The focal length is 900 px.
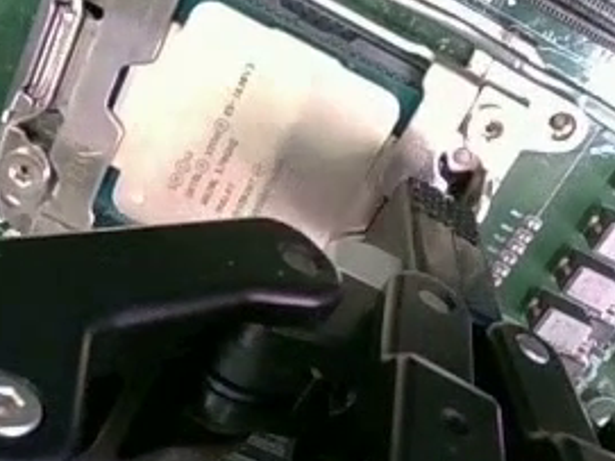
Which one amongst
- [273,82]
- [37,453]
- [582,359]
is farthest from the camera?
[582,359]

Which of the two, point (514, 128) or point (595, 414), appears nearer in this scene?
point (514, 128)

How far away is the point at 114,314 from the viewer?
9.0cm

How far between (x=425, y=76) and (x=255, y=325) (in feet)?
0.206

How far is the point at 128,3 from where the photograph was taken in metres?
0.149

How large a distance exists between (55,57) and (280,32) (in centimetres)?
3.8

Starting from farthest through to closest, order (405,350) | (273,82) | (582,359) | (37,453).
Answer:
(582,359)
(273,82)
(405,350)
(37,453)

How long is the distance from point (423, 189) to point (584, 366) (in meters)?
0.058

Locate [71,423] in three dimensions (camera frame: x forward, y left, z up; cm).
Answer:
(7.5, 2.0, -1.6)

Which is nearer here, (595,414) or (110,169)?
(110,169)

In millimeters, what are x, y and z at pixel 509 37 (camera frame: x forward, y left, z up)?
(153, -34, 32)

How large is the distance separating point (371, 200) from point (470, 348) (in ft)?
0.165

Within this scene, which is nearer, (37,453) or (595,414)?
(37,453)

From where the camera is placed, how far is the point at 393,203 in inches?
6.12

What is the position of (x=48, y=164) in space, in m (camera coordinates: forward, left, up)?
(0.163, 0.046, 0.011)

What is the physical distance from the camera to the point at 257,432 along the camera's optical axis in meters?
0.110

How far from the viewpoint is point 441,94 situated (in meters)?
0.151

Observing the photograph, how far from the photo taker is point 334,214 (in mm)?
162

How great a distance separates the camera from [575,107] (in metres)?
0.158

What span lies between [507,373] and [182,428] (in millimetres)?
43

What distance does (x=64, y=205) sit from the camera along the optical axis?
166 millimetres

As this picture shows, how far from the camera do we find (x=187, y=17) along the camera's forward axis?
15.1cm

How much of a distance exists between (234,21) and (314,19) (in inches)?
0.52
